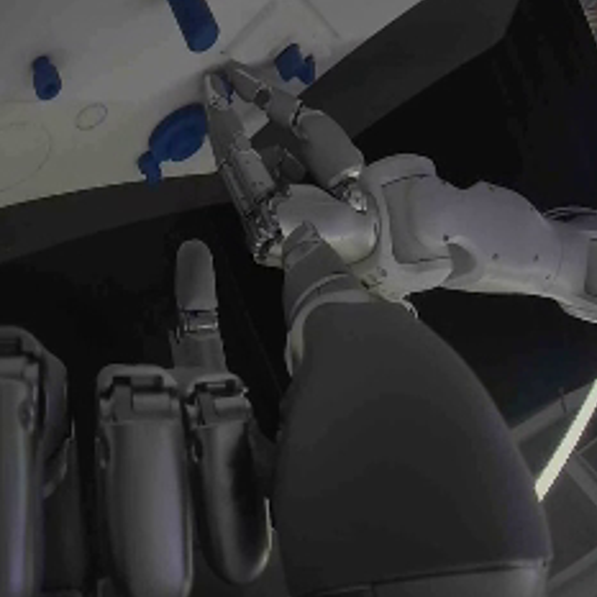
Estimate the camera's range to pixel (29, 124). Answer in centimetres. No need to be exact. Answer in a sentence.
From the viewpoint of this photo, pixel (29, 124) is 16 centimetres away.
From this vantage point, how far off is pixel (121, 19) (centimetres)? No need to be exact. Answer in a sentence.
In camera coordinates, pixel (121, 19) has a depth of 14 centimetres.
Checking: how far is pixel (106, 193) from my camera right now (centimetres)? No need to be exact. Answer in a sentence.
In this image, the depth of pixel (106, 193) is roughly 31 centimetres.
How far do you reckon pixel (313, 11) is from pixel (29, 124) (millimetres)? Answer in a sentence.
The direct distance between pixel (313, 11) and pixel (29, 124) works out to 213 millimetres.
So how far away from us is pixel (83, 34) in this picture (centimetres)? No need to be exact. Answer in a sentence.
Pixel (83, 34) appears at a camera distance of 13 centimetres.
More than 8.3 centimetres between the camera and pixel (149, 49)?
yes
